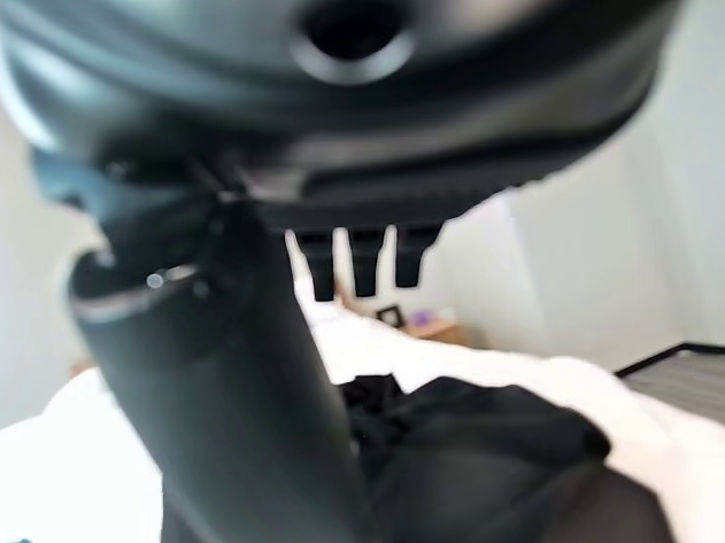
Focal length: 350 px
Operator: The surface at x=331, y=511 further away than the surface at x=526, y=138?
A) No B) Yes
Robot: B
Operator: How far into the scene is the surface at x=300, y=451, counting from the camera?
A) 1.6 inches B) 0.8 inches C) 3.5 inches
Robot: C
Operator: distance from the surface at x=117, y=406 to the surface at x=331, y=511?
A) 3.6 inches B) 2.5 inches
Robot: B
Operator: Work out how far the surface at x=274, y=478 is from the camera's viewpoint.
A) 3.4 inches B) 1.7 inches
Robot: A
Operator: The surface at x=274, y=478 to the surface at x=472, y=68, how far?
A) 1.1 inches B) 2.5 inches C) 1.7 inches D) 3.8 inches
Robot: D
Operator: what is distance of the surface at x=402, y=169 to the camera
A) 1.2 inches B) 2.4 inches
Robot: B
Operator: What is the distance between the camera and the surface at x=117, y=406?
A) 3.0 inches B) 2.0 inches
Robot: A
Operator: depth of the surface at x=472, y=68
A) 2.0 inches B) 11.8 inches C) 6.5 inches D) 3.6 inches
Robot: A
